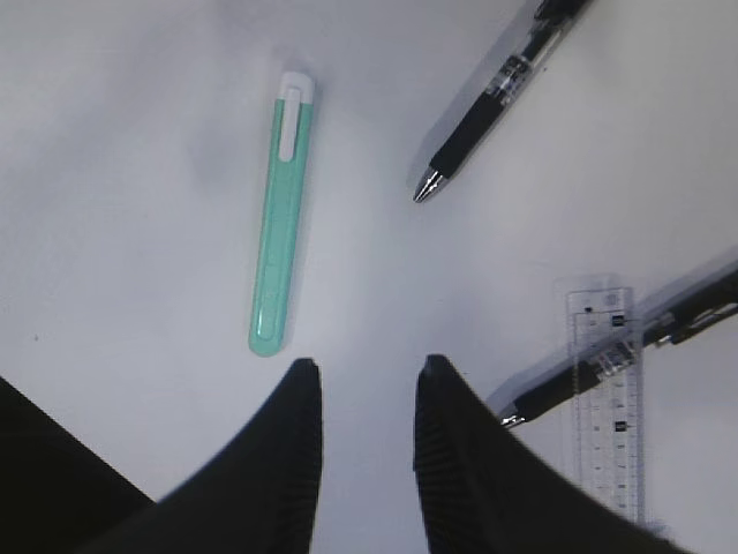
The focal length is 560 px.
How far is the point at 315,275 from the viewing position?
26.3cm

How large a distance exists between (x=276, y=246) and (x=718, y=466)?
235 mm

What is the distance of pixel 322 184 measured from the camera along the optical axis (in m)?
0.255

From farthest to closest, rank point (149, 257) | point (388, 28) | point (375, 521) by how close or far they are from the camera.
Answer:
point (375, 521) → point (149, 257) → point (388, 28)

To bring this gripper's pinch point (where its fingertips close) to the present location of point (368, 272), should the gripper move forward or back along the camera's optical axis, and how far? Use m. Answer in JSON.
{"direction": "forward", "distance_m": 0.141}

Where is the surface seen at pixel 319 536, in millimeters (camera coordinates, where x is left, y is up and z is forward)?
(26, -143, 290)

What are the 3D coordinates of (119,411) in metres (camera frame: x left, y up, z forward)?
(0.124, -0.077, 0.280)

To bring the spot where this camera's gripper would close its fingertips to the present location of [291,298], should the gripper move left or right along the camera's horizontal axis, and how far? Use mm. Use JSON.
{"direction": "left", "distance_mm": 37}

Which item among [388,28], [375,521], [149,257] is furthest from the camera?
[375,521]

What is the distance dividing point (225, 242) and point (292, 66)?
0.278ft

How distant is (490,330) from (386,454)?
0.080 m

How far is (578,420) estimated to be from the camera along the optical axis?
0.268 metres

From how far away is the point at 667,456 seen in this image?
27.3cm

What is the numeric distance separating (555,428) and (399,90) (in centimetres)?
17.4

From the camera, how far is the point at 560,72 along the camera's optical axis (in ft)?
0.799

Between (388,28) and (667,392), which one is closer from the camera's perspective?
(388,28)

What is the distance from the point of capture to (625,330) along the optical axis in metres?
0.255

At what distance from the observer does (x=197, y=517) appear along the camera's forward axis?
6.6cm

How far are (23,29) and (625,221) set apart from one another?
0.277 metres

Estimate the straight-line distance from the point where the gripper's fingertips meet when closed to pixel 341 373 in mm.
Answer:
155

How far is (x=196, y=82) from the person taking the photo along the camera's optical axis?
0.818 feet

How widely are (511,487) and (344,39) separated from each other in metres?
0.213

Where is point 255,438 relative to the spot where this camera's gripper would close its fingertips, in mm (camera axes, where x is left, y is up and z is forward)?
(16, -2, -36)

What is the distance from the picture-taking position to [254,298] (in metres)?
0.262

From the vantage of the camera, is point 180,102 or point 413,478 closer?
point 180,102

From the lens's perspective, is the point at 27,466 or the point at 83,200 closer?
the point at 83,200

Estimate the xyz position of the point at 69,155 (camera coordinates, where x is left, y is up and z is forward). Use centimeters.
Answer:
(13.6, 4.5, 25.7)
